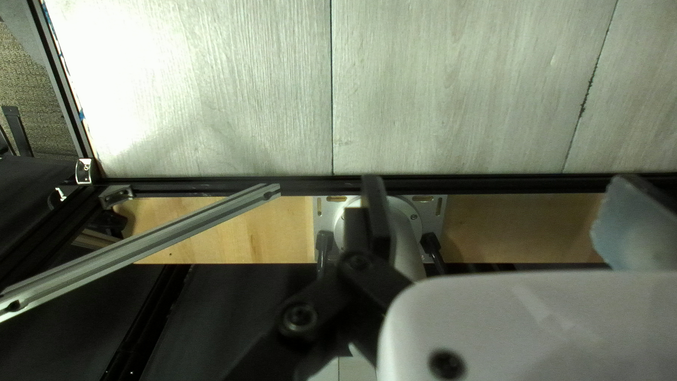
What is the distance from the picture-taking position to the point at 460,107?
462 millimetres

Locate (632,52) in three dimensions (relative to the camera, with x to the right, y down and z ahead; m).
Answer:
(0.337, -0.153, 0.430)

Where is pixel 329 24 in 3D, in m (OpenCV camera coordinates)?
(-0.006, -0.178, 0.415)

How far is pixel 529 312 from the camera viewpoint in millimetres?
75

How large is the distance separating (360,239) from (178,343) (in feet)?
2.556

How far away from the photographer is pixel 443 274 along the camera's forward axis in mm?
555

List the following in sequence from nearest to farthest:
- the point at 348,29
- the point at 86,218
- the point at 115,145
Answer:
the point at 348,29, the point at 86,218, the point at 115,145

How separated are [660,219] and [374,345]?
0.101 metres

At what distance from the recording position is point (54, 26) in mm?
414

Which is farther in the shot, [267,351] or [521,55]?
[521,55]

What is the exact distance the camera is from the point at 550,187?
499 millimetres

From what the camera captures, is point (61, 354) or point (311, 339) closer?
point (311, 339)

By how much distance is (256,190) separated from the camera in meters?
0.486

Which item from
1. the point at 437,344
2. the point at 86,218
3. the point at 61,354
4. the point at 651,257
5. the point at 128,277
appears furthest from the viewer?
the point at 128,277

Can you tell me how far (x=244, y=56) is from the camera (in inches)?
17.00

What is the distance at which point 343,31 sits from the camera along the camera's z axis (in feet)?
1.372

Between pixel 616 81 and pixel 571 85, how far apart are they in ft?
0.169

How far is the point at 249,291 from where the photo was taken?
86.3cm

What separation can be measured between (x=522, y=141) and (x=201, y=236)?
0.464m

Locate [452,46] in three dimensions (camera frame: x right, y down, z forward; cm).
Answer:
(13.3, -15.8, 42.6)

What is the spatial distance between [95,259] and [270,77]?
0.861 ft

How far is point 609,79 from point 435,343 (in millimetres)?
506

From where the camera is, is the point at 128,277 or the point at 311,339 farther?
the point at 128,277
